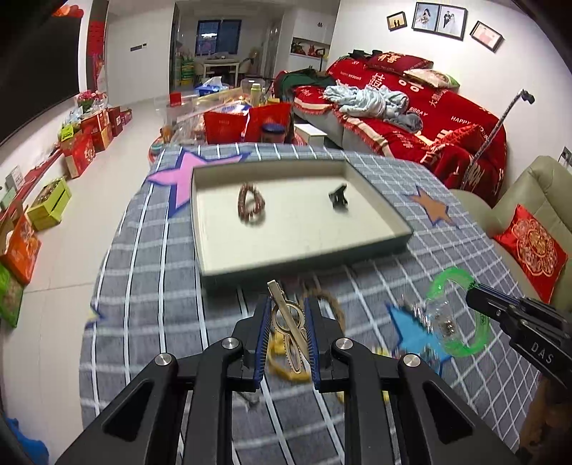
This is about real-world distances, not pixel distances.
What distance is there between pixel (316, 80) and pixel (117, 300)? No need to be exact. 3.10 meters
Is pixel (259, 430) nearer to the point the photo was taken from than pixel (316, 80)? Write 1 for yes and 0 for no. 1
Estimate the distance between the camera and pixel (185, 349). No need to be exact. 0.17 meters
